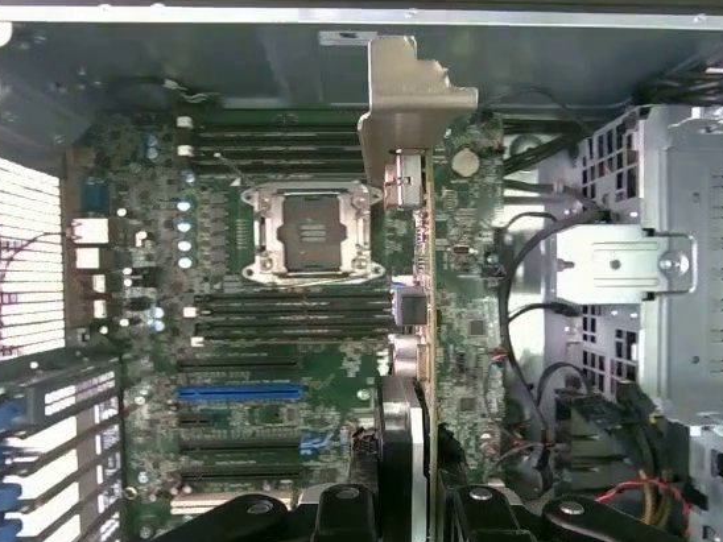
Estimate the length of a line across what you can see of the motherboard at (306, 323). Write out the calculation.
Real span ≈ 29.3 cm
Opposite edges: (93, 326), (496, 322)
Span in the image = √((496 - 93)² + (326 - 322)²) = 403 px
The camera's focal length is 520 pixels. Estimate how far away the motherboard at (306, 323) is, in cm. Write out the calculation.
Depth = focal length · real span / span in the image = 520 · 29.3 / 403 = 37.8 cm
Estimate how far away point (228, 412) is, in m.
0.385
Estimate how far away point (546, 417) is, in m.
0.386
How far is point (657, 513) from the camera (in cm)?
31.2
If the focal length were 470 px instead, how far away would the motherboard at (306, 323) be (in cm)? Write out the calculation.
Depth = focal length · real span / span in the image = 470 · 29.3 / 403 = 34.2 cm
